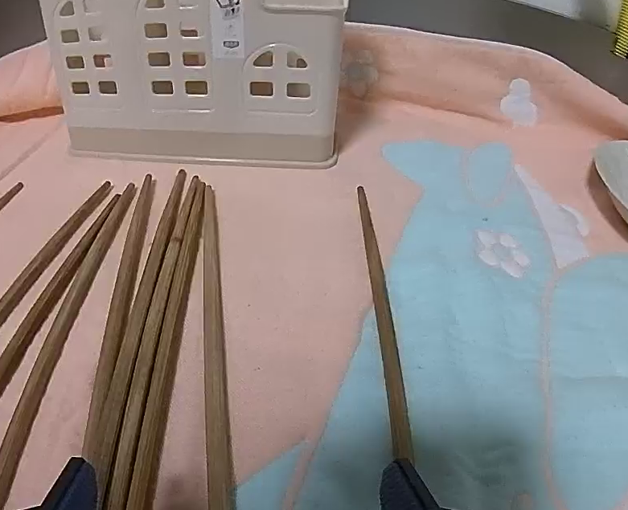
- How far off is the surface at (x=371, y=143) from whoever took this picture in cm? Roughly is fine. Don't use digits.
- Thirty-six centimetres.
- From the camera, how far is the surface at (x=560, y=97) in cm? Roughly is fine. Don't use digits.
- Thirty-eight centimetres.
- For this image, determine the depth of the surface at (x=54, y=128). Use cm. Roughly is fine. Don't use digits.
- Thirty-six centimetres.
- Can you tell me which is farther away, the surface at (x=306, y=155) or the surface at (x=187, y=474)?
- The surface at (x=306, y=155).
